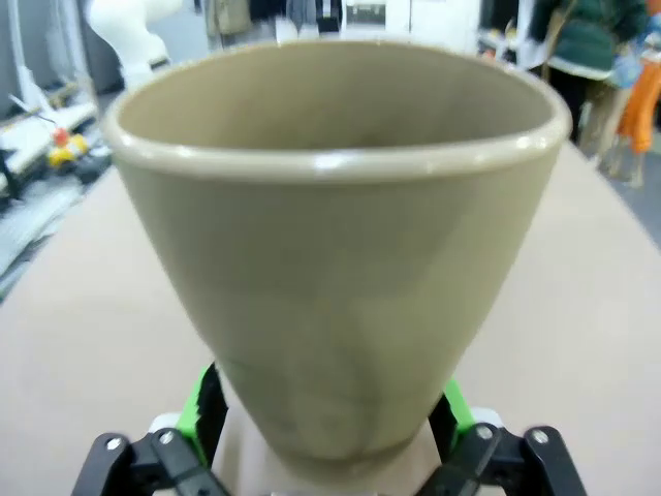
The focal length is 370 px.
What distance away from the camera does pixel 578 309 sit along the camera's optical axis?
217mm

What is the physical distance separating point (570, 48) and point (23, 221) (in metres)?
2.008

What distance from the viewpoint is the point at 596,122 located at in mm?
1646

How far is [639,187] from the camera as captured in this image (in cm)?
202.6

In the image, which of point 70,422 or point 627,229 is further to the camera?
point 627,229

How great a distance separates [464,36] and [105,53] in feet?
14.478

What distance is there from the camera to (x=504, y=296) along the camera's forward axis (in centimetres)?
23.0

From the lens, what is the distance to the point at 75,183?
0.682m

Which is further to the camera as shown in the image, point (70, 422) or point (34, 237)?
point (34, 237)

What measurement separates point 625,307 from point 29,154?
1.165 meters

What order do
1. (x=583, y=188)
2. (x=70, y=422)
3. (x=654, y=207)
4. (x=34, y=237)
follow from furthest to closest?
(x=654, y=207) → (x=34, y=237) → (x=583, y=188) → (x=70, y=422)

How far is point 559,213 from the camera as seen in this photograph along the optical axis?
30.1 cm

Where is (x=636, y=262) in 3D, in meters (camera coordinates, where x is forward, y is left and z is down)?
(0.248, -0.264, 0.000)

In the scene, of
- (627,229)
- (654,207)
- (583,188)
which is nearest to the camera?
(627,229)

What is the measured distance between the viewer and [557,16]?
123.5 centimetres

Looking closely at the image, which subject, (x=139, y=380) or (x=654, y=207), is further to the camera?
(x=654, y=207)

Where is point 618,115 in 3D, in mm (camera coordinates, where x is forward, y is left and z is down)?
(1509, -1571, -806)

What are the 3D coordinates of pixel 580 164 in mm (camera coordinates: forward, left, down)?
(379, -307, -120)

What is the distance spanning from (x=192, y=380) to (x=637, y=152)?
9.491 feet

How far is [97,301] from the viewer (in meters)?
0.233

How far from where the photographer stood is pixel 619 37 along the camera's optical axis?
1177mm

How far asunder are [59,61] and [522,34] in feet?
12.041

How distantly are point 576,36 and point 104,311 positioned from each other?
1870 mm
